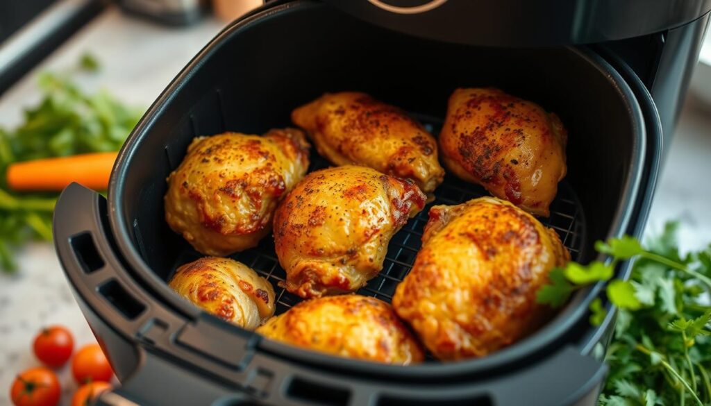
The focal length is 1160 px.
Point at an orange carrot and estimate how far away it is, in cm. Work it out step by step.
Position in the image: (62, 172)
Opposite edges: (7, 178), (112, 166)
Span in the image = sqrt((112 - 7)^2 + (178 - 166)^2) = 106 px
Real span: about 7.9 cm
Depth = focal length * real span / span in the image = 1160 * 7.9 / 106 = 86.5 cm
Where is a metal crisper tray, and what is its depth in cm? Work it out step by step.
Position in the image: (410, 234)
Opposite edges: (171, 273), (580, 205)
Span in the image = sqrt((580 - 171)^2 + (273 - 205)^2) = 415 px
Real span: about 22.5 cm
Depth = focal length * real span / span in the image = 1160 * 22.5 / 415 = 62.9 cm
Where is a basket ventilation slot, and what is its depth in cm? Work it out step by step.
Position in the image: (121, 299)
Opposite edges: (102, 284), (139, 314)
Span in the image = sqrt((139 - 102)^2 + (314 - 284)^2) = 48 px
Real span: about 2.1 cm
Depth = focal length * real span / span in the image = 1160 * 2.1 / 48 = 50.8 cm
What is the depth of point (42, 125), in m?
0.912
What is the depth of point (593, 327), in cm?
48.8
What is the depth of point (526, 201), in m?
0.608
